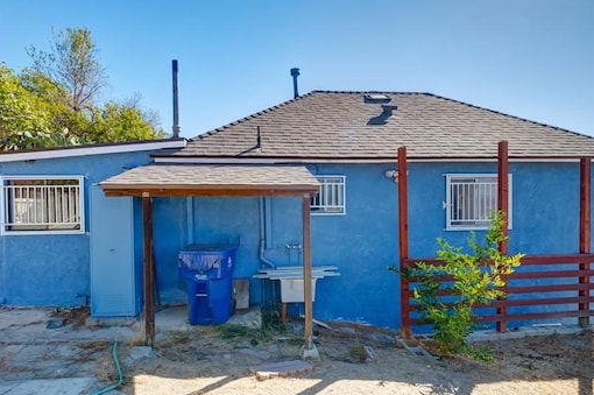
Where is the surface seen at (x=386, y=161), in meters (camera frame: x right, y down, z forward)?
(1.80, -0.72, 7.12)

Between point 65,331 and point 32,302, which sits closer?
point 65,331

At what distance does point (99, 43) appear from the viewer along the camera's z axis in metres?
21.2

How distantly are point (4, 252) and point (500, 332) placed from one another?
9.47 meters

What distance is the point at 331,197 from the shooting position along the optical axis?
288 inches

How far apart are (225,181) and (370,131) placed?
4.42 metres

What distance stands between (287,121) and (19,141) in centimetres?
1116

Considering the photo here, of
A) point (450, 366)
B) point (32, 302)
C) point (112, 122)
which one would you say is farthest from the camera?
point (112, 122)

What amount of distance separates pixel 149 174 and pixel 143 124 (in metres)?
19.2

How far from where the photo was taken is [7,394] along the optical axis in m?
3.81

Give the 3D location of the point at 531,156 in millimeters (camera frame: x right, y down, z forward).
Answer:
(4913, -847, 7385)

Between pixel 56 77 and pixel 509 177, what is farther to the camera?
pixel 56 77

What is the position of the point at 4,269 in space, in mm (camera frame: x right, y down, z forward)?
(-5786, 1431, 6841)

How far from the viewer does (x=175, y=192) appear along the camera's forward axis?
5101mm

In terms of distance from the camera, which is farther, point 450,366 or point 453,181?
point 453,181

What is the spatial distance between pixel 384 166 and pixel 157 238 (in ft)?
16.3

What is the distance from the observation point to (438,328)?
17.2 feet

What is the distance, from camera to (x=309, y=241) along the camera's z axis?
5.20 metres

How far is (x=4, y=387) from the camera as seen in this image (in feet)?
13.0

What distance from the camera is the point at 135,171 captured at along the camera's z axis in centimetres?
580

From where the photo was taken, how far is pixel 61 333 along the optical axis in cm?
568

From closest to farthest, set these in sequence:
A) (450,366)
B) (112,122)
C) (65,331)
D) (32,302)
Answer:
(450,366) → (65,331) → (32,302) → (112,122)

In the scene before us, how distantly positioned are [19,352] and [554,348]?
8.17 metres
